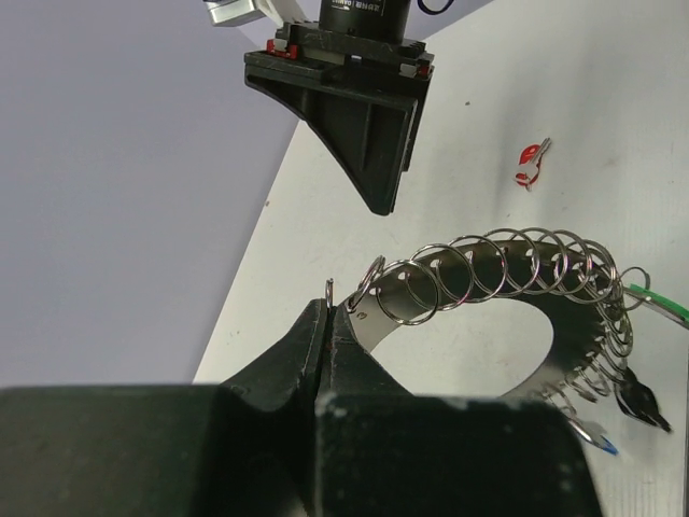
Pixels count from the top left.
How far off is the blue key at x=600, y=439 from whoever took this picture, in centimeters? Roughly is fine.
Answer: 28 cm or so.
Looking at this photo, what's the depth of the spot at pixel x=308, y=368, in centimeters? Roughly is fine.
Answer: The camera is 9 cm from the spot at pixel x=308, y=368.
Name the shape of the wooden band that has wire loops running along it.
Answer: It's a ring, but metal, not wooden.
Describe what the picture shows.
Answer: A dark gripper in the foreground points toward a curved metal ring threaded with a wire coil and colored items, with a red-headed key lying on the white surface beyond and another black gripper hanging above.
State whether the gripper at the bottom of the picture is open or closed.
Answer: The gripper is closed.
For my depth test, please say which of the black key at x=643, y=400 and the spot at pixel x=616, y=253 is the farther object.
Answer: My answer is the spot at pixel x=616, y=253.
